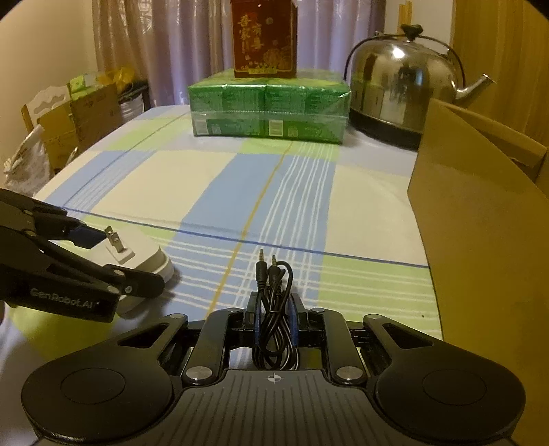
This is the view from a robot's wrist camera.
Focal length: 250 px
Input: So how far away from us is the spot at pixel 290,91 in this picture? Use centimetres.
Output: 34.2
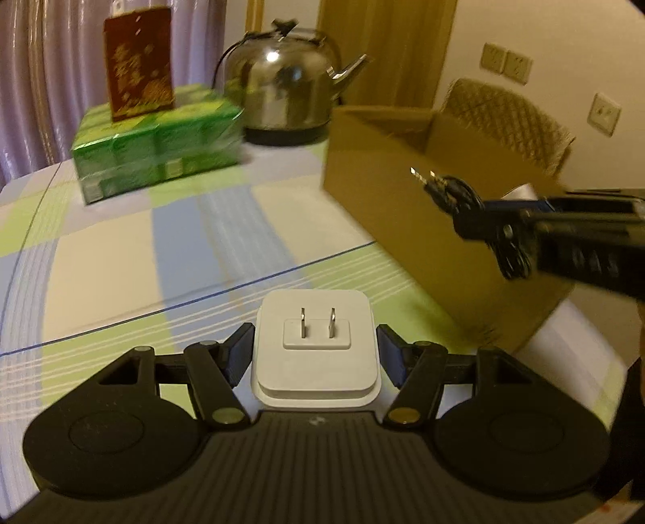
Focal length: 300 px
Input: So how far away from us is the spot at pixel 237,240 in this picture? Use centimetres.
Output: 33.6
